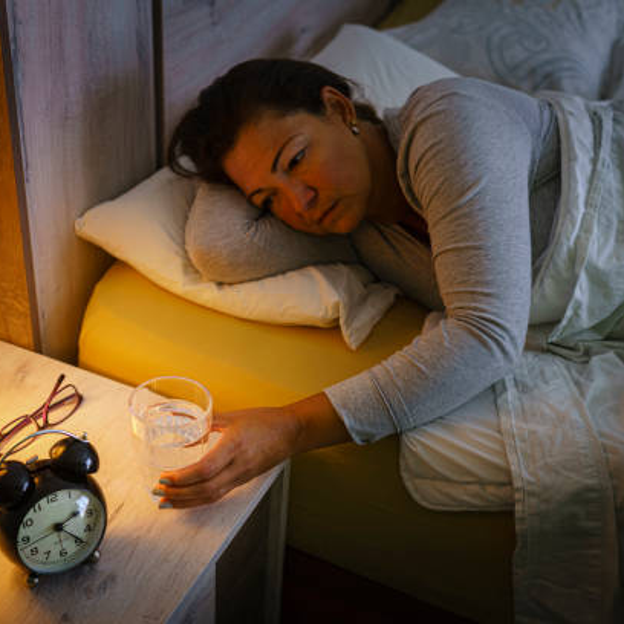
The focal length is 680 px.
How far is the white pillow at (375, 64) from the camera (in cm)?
160.8
